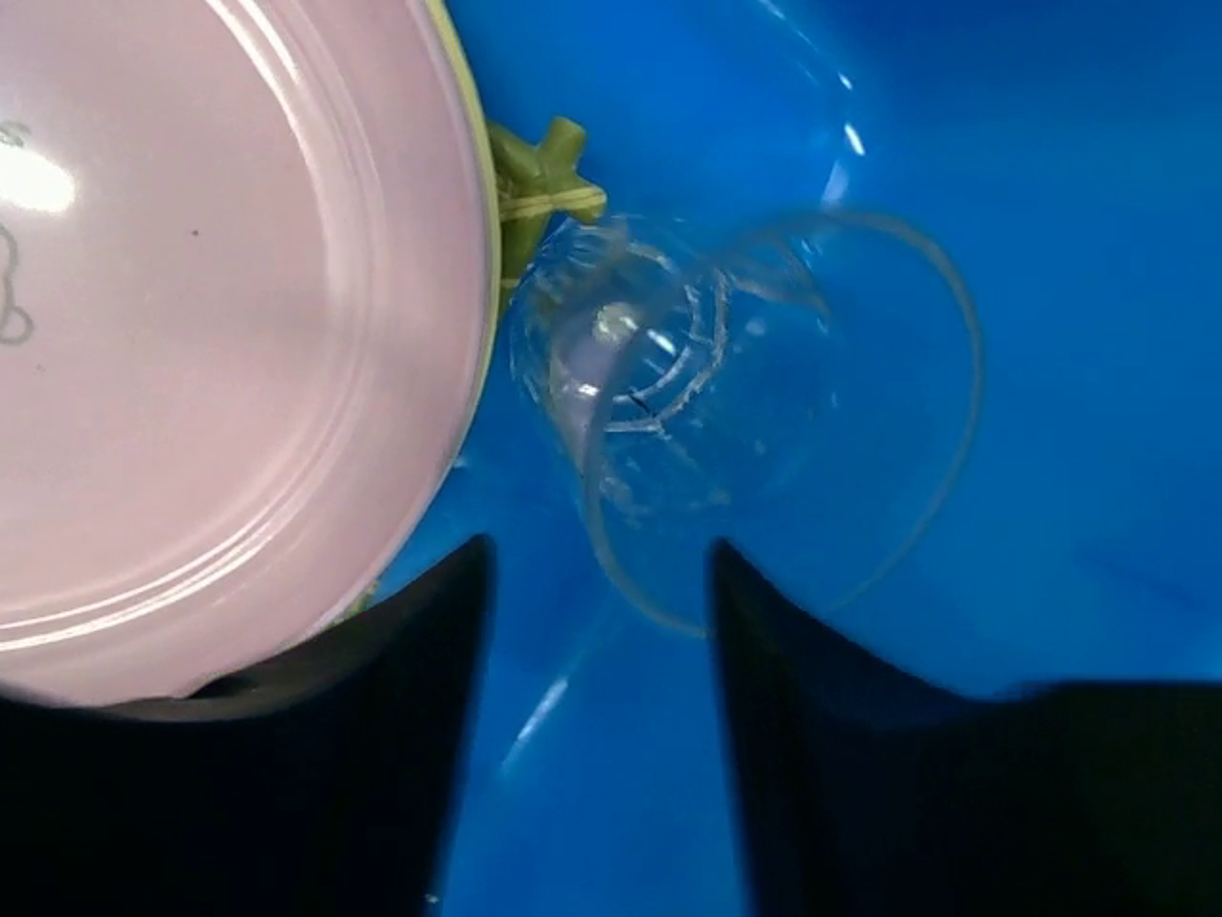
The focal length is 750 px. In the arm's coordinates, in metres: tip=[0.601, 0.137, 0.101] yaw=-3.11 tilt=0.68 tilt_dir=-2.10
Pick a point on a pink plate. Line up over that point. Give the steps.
Pink plate: pixel (249, 256)
Going straight down, the gripper lands at: (507, 448)
Gap right in the picture ≈ -0.058 m
Gap up in the picture ≈ 0.056 m
Picture right, in the arm's axes = (cos(yaw), sin(yaw)) = (cos(-3.11), sin(-3.11)) = (-1.000, -0.032)
Picture up, in the arm's axes = (-sin(yaw), cos(yaw)) = (0.032, -1.000)
Move = gap right × picture right + gap up × picture up = -0.058 × (-1.000, -0.032) + 0.056 × (0.032, -1.000) = (0.060, -0.054) m
New position = tip + move = (0.601, 0.137) + (0.060, -0.054) = (0.661, 0.083) m
Length of the move = √(0.060² + (-0.054)²) = 0.081 m
Lined up already (within 0.02 m)? 0.081 ≥ 0.02, so no
